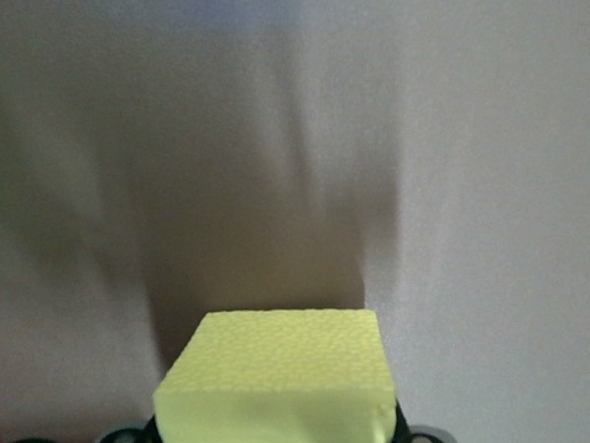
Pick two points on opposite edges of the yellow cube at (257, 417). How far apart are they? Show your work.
True span ≈ 5.8 cm
Opposite edges: (156, 417), (395, 417)
Span in the image = 395 - 156 = 239 px
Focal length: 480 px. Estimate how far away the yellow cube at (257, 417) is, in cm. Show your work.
Depth = focal length × true span / span in the image = 480 × 5.8 / 239 = 11.6 cm
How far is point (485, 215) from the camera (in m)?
0.171
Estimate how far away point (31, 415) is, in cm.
17.7
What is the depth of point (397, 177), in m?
0.163
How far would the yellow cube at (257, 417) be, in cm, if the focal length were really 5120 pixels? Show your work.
Depth = focal length × true span / span in the image = 5120 × 5.8 / 239 = 124.3 cm
